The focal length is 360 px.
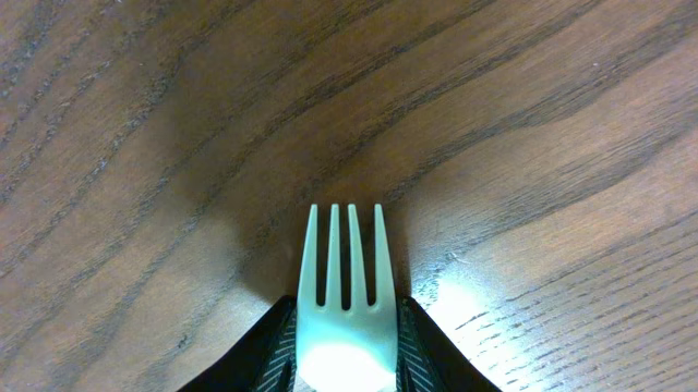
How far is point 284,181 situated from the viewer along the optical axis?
0.277ft

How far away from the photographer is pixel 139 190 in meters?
0.086

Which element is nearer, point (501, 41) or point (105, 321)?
point (501, 41)

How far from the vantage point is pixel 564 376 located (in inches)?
4.03

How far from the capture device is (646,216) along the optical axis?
0.280 feet

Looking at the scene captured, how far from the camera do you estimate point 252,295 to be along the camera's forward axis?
0.095m

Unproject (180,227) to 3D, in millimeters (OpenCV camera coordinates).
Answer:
(-42, 8, 89)

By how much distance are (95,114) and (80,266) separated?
4.2cm

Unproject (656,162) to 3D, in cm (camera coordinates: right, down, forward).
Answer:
(7.2, -0.7, 8.1)

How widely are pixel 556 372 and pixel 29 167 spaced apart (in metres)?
0.151

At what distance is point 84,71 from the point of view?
3.03 inches

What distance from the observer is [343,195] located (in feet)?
0.280

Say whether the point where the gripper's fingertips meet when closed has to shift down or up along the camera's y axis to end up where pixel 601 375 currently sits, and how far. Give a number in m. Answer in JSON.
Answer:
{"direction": "down", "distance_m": 0.018}

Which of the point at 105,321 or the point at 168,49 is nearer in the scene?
the point at 168,49

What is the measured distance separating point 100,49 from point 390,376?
0.099m

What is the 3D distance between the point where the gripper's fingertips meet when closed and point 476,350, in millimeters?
39

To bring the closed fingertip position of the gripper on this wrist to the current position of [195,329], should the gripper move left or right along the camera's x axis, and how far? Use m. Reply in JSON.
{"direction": "left", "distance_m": 0.042}

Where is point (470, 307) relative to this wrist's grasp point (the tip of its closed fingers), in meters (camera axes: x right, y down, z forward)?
(0.034, -0.004, 0.000)

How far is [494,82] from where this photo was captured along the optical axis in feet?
0.249

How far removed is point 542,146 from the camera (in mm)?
80

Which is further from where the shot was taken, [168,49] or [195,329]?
[195,329]

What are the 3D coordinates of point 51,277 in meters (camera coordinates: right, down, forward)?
(-0.080, 0.022, 0.095)

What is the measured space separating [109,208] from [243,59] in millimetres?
51
